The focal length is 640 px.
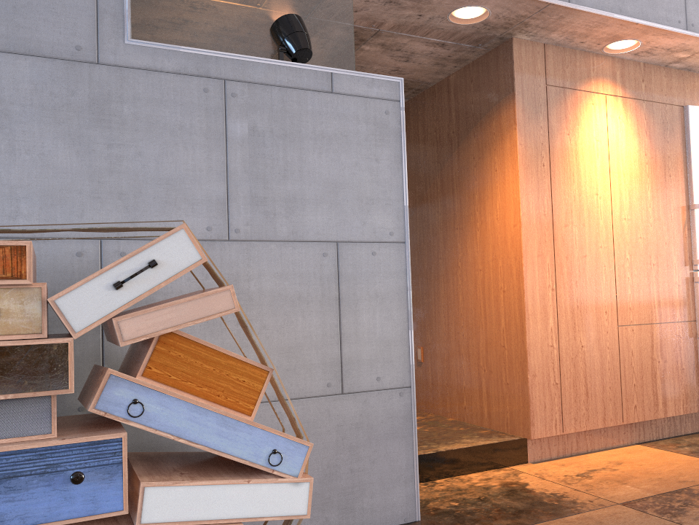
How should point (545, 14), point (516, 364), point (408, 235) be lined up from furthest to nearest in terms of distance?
point (516, 364) > point (545, 14) > point (408, 235)

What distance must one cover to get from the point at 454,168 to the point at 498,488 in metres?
2.29

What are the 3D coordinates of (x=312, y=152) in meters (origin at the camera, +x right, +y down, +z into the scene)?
(-0.17, -0.50, 2.96)

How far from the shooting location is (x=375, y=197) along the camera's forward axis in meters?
3.08

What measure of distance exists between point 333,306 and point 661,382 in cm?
282

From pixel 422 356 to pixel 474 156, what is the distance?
166cm

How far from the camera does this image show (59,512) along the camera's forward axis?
1775mm

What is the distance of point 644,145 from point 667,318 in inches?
49.3

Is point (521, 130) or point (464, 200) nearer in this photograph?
point (521, 130)

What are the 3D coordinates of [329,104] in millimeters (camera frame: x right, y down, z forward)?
(-92, -731, 3015)

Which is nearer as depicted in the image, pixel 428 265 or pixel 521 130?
pixel 521 130

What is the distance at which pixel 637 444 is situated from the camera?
436 cm

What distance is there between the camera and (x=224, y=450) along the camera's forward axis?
1.97m

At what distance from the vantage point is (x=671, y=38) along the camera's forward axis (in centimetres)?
418

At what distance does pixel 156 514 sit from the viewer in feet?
6.16

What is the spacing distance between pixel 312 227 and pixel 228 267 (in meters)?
0.42

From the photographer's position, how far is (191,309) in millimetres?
1917

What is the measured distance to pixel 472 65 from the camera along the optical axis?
178 inches

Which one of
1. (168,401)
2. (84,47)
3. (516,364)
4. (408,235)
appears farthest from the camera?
(516,364)

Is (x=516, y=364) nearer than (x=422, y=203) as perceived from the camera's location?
Yes

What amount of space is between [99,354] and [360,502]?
132 cm

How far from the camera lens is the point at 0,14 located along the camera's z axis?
2.49 meters

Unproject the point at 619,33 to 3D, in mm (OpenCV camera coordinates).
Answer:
(1730, -1470, 4088)
